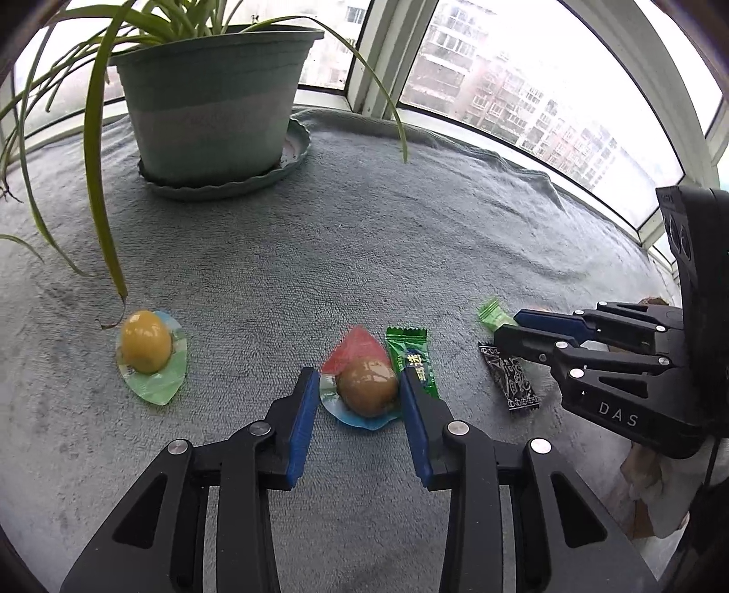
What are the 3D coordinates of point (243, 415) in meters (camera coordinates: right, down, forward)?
(-0.051, 0.050, 0.110)

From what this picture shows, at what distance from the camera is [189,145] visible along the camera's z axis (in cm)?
12.9

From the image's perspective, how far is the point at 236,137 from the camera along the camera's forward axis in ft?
0.465

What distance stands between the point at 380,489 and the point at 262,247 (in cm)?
14.6

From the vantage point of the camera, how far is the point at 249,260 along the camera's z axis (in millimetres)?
153

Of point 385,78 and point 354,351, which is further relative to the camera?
point 385,78

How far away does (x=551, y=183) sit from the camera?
13.76 inches

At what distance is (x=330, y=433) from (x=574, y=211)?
52.6 centimetres

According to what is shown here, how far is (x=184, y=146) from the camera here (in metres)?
0.129

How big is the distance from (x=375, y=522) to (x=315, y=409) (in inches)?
2.45

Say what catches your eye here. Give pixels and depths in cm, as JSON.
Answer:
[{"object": "black sachet", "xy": [510, 377], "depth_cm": 14.9}, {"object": "yellow jelly cup", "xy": [145, 348], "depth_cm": 9.8}, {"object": "brown candy", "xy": [366, 386], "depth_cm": 11.4}, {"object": "light green plum candy", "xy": [491, 314], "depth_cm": 17.5}, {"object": "saucer", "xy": [220, 189], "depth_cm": 15.8}, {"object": "grey towel", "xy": [364, 254], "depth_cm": 17.6}]

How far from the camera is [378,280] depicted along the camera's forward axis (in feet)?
0.552

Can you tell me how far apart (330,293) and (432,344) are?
0.212 ft

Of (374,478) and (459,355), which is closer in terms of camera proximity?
(374,478)

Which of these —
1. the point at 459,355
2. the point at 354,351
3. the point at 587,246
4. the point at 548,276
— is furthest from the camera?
the point at 587,246

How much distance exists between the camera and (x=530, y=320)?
16.4 centimetres

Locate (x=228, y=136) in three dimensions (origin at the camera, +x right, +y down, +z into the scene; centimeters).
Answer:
(-8.1, -10.3, 13.7)

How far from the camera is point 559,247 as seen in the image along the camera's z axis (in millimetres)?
267
